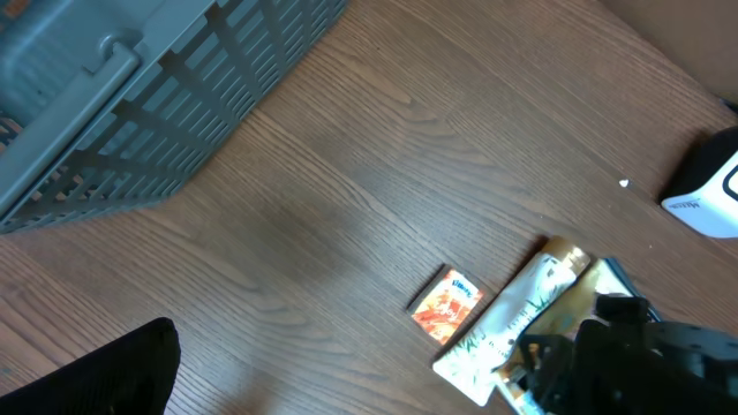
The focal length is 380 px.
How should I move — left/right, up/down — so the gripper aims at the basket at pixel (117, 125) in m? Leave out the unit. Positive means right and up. -0.146, +0.021
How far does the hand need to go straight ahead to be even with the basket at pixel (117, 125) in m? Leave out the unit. 0.142
